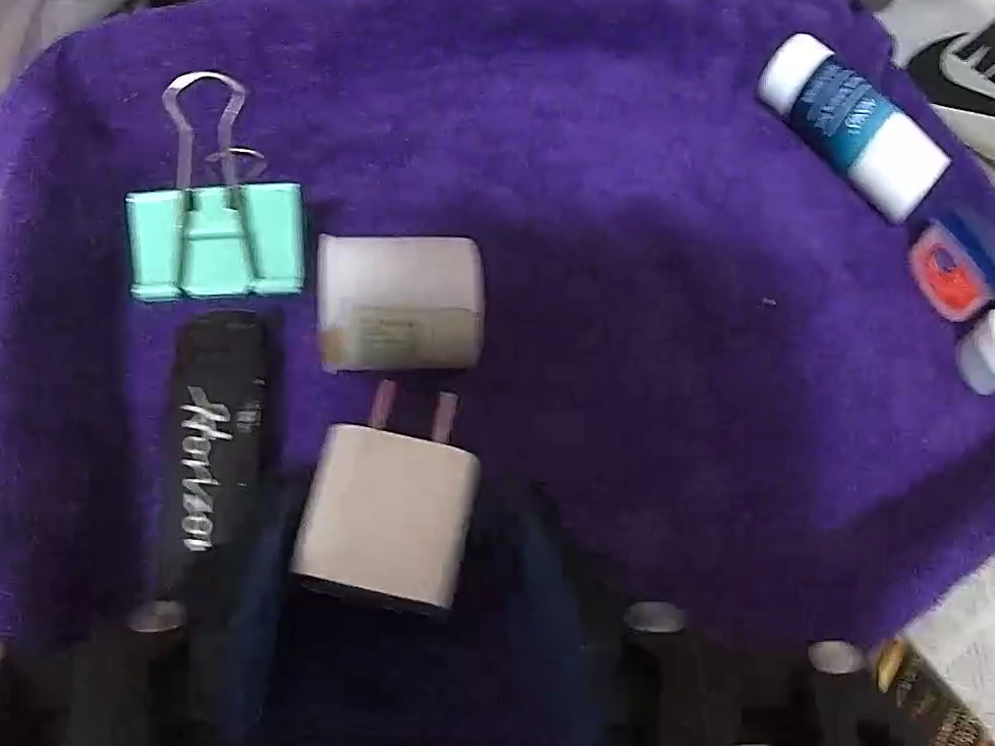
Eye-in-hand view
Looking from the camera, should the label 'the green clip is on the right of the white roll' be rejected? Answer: yes
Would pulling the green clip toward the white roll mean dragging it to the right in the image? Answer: yes
